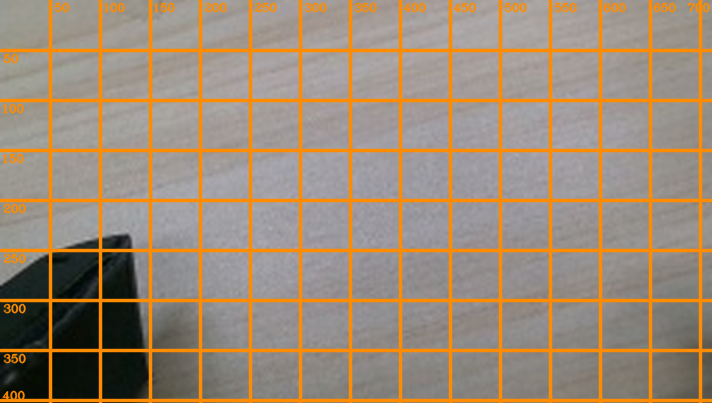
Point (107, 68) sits 12.3 cm from the camera.
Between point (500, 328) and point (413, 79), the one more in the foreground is point (500, 328).
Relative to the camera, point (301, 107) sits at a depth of 11.7 cm.
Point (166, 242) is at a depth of 10.7 cm.
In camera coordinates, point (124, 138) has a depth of 11.6 cm.
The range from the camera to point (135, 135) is 11.6 cm.
